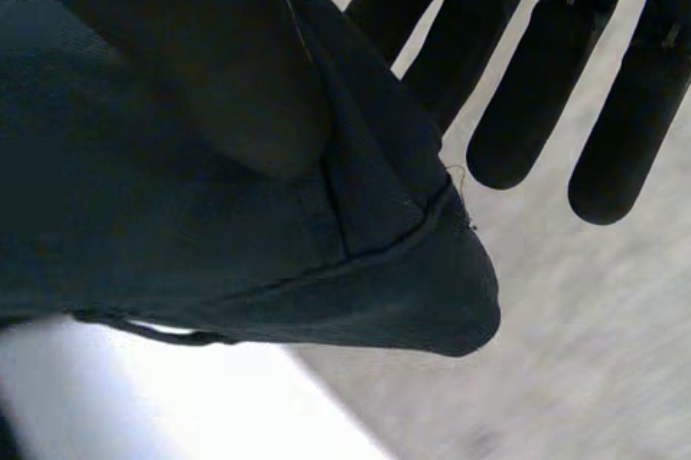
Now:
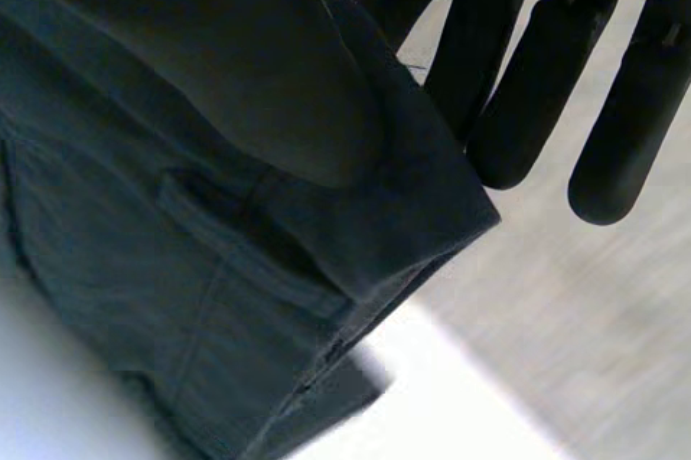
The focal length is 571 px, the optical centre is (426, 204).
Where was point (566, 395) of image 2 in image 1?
out of view
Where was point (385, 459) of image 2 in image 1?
out of view
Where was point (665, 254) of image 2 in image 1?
out of view
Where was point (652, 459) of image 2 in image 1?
out of view
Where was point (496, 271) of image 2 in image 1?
out of view
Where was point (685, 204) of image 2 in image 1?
out of view
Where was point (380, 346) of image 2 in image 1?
out of view
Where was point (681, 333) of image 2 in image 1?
out of view
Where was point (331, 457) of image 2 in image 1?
out of view
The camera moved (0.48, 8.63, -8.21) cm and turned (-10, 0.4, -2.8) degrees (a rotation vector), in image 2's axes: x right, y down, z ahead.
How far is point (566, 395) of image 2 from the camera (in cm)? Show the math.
In image 1: out of view, so can't triangulate
Estimated depth ≈ 58.0 cm
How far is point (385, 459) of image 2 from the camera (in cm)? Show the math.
In image 1: out of view, so can't triangulate
Estimated depth ≈ 36.1 cm
